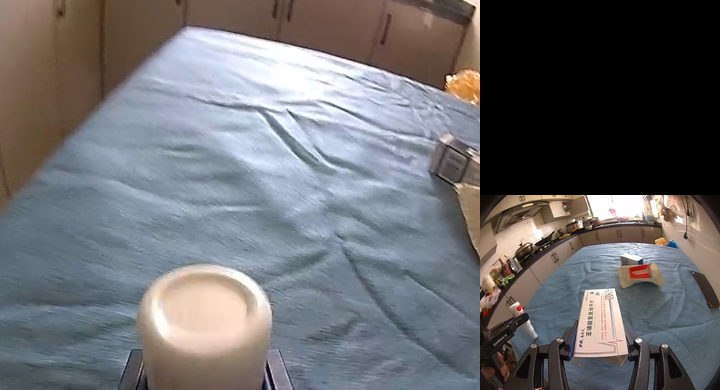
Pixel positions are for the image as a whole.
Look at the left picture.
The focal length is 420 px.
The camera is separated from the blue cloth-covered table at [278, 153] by 358 mm.
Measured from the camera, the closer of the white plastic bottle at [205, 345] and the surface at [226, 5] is the white plastic bottle at [205, 345].
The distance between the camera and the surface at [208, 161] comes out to 328 mm.
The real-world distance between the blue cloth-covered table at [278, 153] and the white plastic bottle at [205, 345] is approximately 287 mm.
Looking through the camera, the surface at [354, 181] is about 343 mm away.
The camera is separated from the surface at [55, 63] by 1325 mm.
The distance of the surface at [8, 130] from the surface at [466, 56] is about 1602 mm.
